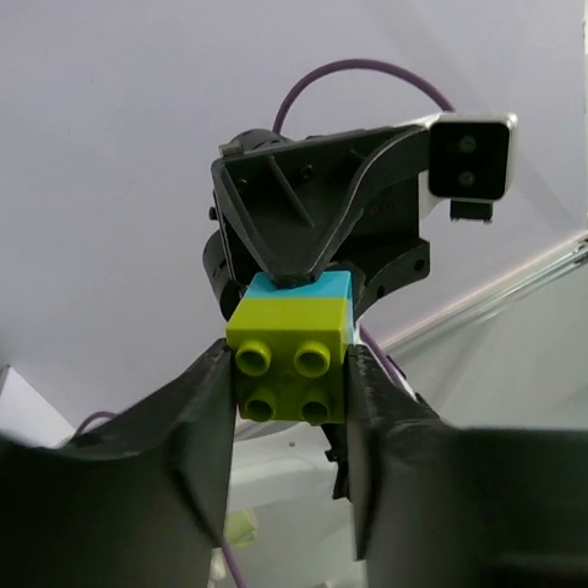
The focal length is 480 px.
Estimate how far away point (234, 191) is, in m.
0.191
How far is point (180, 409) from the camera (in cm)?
9.0
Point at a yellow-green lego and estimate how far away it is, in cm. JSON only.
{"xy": [288, 342], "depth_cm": 12.9}
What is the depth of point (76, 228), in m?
0.581
